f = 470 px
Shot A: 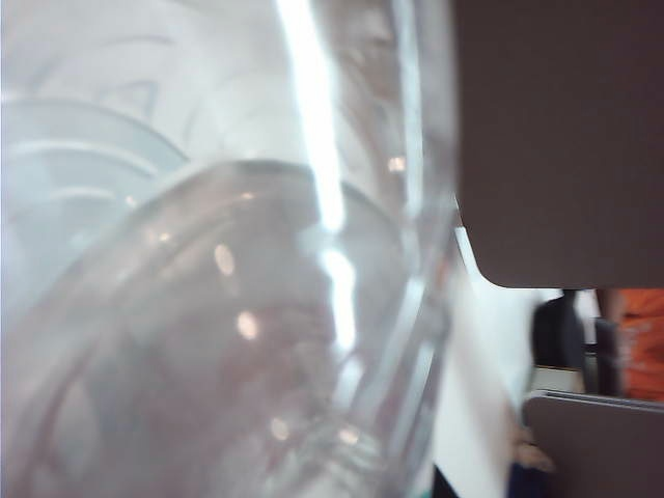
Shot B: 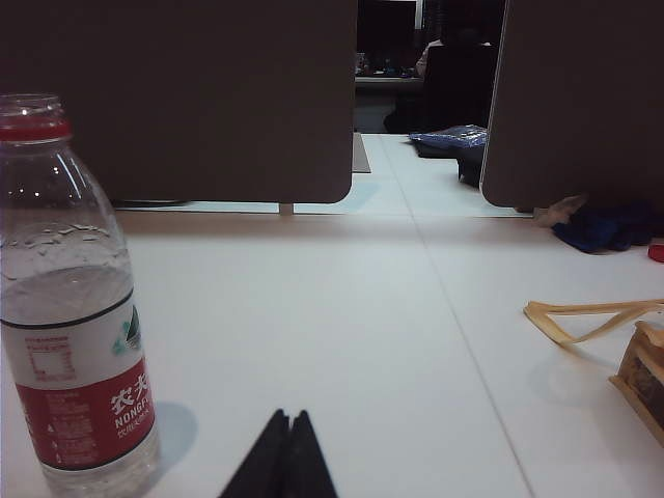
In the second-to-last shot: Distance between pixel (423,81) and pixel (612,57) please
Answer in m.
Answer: About 0.173 meters, straight-line.
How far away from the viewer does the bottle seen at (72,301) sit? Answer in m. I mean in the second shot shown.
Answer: 0.225 meters from the camera.
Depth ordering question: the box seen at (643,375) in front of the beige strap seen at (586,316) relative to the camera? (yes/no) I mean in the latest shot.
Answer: yes
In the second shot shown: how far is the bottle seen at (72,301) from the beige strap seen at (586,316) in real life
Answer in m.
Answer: Around 0.461 meters, point to point.
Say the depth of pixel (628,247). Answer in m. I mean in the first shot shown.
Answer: Approximately 0.474 meters.
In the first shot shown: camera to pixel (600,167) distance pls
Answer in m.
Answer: Approximately 0.442 meters.
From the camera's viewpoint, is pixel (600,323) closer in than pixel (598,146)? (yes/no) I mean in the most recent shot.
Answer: yes
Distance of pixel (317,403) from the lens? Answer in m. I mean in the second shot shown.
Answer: Looks like 0.357 meters.
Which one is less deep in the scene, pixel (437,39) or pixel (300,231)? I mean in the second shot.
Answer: The closer one is pixel (300,231).
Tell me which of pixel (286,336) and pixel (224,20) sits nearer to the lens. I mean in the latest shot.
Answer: Pixel (286,336) is closest.
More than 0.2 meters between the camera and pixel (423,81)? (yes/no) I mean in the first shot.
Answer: yes
